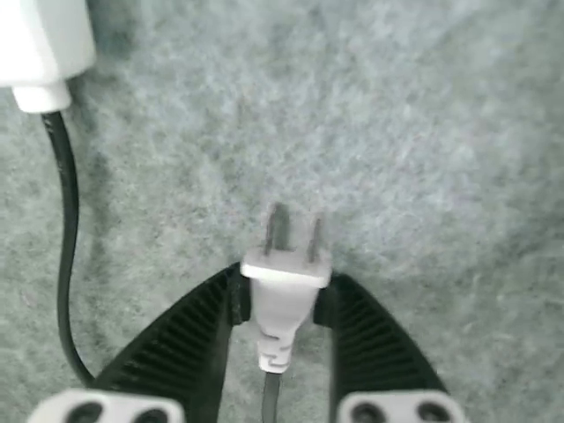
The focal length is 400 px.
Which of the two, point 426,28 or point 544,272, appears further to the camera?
point 544,272

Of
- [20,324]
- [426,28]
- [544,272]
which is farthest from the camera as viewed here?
[20,324]

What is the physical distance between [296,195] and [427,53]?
0.151 feet

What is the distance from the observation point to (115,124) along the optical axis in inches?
4.08

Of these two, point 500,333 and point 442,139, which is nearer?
point 442,139

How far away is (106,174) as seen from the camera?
0.364ft

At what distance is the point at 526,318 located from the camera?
0.116m

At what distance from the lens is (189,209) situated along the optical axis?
114 mm

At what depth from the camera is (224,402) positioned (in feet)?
0.498

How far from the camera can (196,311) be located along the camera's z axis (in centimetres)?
10.2

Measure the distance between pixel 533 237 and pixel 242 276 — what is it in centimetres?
7.9

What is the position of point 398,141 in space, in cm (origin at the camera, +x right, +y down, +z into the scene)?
(2.6, -1.7, 9.7)

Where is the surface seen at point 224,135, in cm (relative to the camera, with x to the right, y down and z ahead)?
(-1.7, -2.0, 10.1)

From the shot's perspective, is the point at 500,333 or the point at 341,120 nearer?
the point at 341,120

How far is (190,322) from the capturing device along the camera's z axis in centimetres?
9.8

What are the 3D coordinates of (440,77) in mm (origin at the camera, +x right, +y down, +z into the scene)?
(33, -30, 88)

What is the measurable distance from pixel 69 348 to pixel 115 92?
0.093 metres

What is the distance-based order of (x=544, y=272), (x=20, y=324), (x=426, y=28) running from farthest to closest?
(x=20, y=324)
(x=544, y=272)
(x=426, y=28)

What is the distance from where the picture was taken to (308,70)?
9.1 cm

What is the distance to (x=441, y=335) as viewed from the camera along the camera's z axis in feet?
0.400

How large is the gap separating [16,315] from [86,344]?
27 millimetres

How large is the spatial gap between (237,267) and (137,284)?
0.036 meters

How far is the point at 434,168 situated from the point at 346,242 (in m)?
0.030
